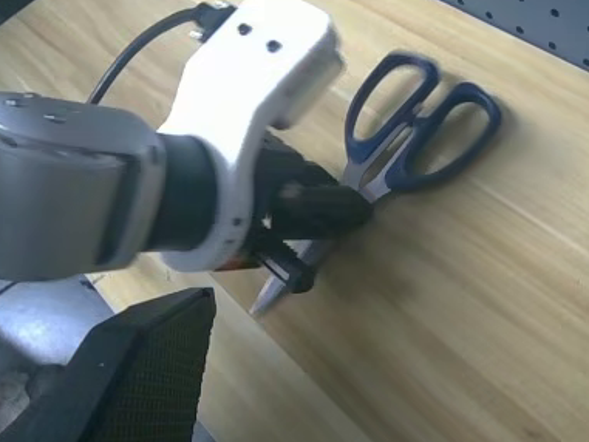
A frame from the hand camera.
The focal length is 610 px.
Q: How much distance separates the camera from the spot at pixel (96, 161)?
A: Around 20.6 centimetres.
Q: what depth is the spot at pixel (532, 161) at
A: Around 31.2 centimetres.
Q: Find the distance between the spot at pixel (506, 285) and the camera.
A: Around 28.2 centimetres.
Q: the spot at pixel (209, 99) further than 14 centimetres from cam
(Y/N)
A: Y.
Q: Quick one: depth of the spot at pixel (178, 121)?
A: Around 26.9 centimetres.
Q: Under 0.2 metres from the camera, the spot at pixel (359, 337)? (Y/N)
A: N.
